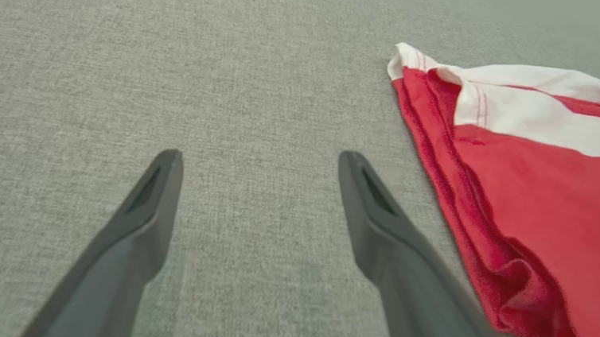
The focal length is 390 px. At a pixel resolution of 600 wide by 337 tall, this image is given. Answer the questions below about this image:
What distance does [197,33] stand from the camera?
0.199 metres

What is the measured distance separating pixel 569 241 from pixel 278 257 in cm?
12.5

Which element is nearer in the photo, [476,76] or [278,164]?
[278,164]

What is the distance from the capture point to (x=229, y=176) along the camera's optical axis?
0.152 m

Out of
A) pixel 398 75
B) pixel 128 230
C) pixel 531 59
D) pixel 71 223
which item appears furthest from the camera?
pixel 531 59

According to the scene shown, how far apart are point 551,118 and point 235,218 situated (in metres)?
0.175

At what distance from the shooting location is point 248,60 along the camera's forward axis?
0.196 metres

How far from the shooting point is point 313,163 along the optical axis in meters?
0.168

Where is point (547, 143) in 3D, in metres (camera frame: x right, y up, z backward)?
(0.122, 0.013, -0.209)

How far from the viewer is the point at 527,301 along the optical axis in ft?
0.483

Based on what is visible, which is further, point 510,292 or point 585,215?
point 585,215

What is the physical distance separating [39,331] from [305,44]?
0.195 meters

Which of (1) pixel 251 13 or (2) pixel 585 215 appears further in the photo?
(1) pixel 251 13

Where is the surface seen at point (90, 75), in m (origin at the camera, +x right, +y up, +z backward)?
(-0.092, 0.041, -0.160)

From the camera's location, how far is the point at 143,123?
0.503 feet

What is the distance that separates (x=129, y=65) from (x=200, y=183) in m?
0.071

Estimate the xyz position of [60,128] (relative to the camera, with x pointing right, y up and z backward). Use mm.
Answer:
(-93, 15, -140)

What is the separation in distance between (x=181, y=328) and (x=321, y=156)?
89 mm

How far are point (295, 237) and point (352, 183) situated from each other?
0.187 feet

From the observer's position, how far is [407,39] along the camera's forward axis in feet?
0.850

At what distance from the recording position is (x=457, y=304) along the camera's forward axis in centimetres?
6.9

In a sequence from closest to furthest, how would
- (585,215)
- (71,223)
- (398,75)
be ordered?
(71,223) → (585,215) → (398,75)

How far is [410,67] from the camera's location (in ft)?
0.709
